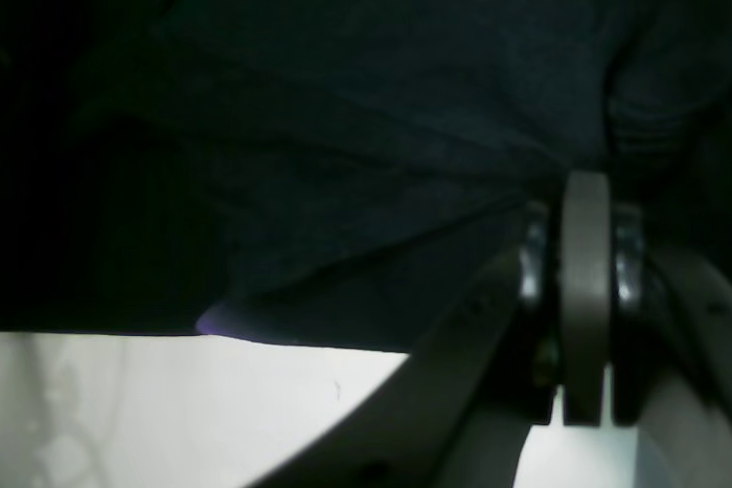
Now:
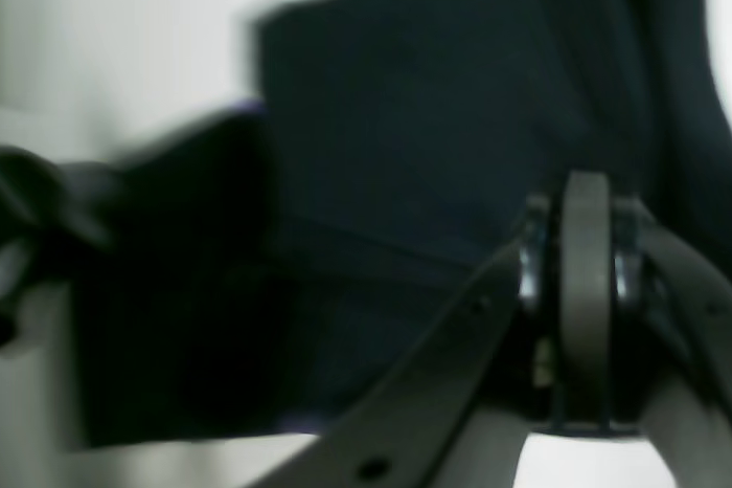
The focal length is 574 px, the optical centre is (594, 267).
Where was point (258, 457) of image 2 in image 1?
[182, 358]
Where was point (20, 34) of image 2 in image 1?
out of view
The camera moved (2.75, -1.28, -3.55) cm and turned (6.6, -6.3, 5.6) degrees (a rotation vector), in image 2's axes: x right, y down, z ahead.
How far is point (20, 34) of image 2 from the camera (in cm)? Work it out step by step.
In image 1: out of view, so can't triangulate
Estimated depth ~ 43.1 cm
